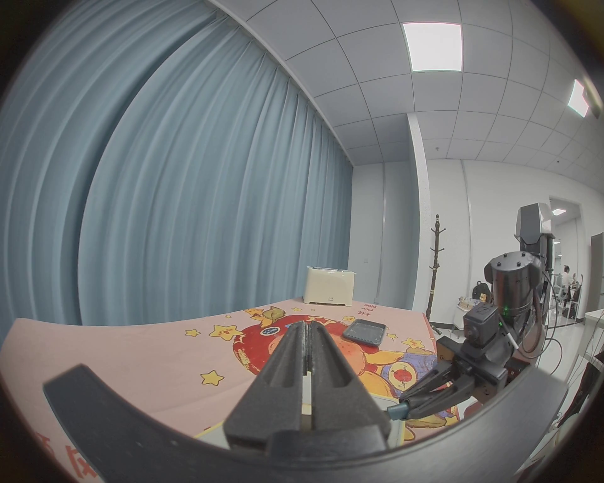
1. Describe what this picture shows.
A wide-angle view from a gripper shows a table with a pink cartoon-patterned cloth, a cream toaster and a dark tray-like item on it, with a long curtain on the left and a black robot arm on the right.
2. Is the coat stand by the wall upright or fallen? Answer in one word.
Upright
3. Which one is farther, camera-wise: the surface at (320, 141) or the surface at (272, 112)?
The surface at (320, 141)
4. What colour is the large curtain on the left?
Greyish blue
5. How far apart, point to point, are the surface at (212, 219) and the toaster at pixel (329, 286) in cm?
About 74.4 cm
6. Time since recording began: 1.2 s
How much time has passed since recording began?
1.2 s
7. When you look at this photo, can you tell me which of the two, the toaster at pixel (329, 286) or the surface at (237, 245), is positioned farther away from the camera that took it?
The surface at (237, 245)
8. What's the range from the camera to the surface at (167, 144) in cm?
About 63.1 cm
